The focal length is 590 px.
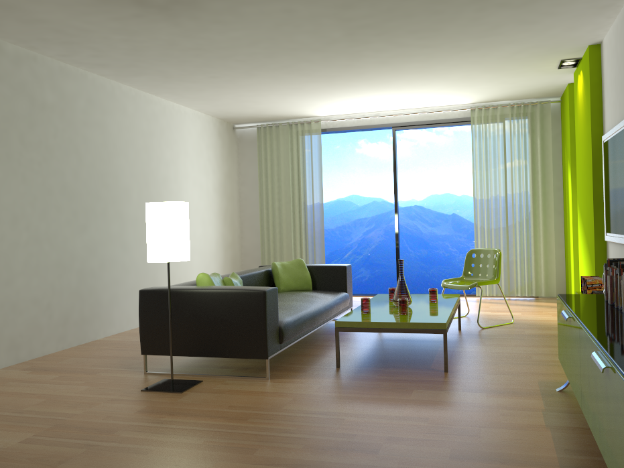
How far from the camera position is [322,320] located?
526cm

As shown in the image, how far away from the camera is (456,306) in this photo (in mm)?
5257

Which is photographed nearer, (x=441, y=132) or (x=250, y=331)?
(x=250, y=331)

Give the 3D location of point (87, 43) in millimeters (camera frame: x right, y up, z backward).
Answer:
(-1873, 1591, -4964)

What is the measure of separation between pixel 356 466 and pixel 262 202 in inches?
261

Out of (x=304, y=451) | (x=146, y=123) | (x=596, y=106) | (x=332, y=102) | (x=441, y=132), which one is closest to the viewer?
(x=304, y=451)

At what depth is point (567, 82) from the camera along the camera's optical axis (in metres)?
6.91

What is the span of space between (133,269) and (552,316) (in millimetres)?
4552

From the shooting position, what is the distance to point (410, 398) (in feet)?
11.7

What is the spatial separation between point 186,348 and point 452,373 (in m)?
1.89

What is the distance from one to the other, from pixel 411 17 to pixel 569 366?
2.83 meters

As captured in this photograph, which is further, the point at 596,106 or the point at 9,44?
the point at 596,106

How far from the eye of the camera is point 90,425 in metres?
3.29

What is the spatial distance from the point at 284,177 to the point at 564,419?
6238mm

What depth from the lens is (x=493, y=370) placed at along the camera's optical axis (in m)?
4.17

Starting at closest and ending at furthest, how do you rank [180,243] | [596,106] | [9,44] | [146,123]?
[180,243] < [9,44] < [596,106] < [146,123]

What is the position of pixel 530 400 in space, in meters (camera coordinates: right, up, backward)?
(1.27, -0.97, -3.46)

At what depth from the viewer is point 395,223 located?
8516 millimetres

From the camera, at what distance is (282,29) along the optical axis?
4742 millimetres

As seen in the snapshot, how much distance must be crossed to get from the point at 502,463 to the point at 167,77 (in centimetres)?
500

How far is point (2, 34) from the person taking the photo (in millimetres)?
4693

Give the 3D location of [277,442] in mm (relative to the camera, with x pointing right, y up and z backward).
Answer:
(-168, -1022, -2932)

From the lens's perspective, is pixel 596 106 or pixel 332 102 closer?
pixel 596 106
